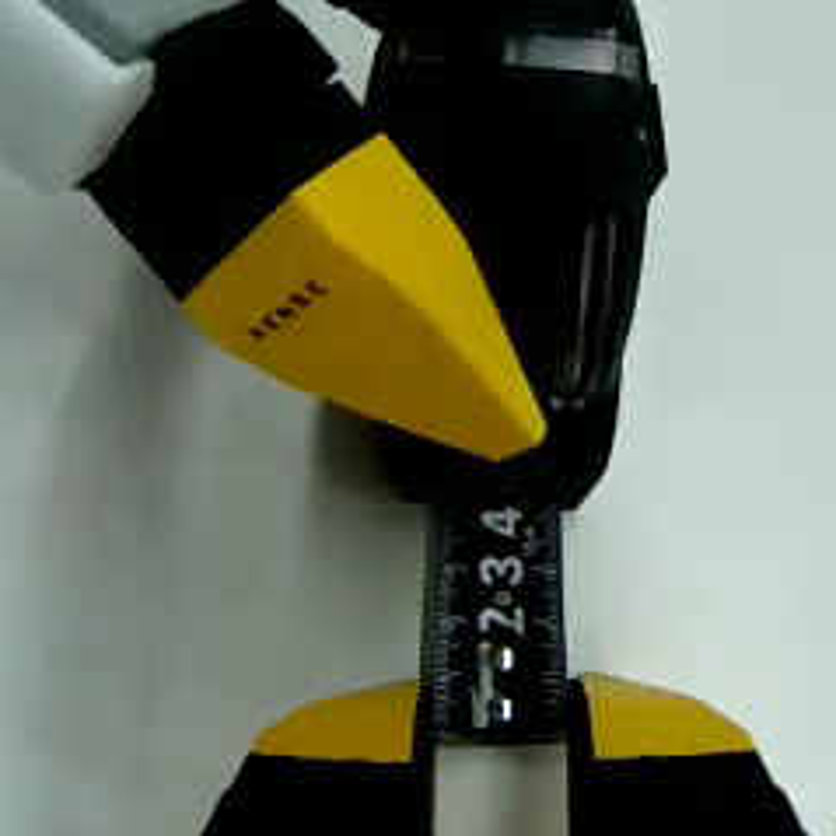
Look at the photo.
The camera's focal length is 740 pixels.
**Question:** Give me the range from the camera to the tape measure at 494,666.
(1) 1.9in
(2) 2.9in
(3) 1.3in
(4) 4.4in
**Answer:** 4

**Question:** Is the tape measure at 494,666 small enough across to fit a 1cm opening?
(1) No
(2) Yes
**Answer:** 1

